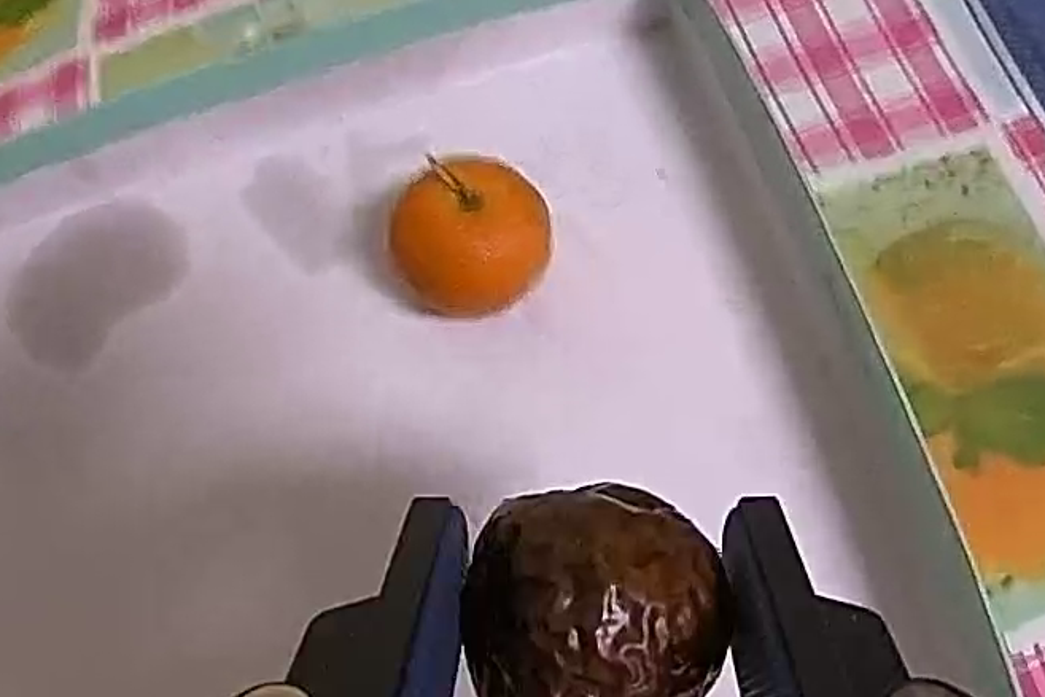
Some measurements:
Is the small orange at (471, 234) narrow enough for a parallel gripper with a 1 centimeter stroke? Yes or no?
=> No.
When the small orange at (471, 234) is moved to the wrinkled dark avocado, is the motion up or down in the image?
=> Down.
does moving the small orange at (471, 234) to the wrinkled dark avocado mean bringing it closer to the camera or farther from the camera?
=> Closer.
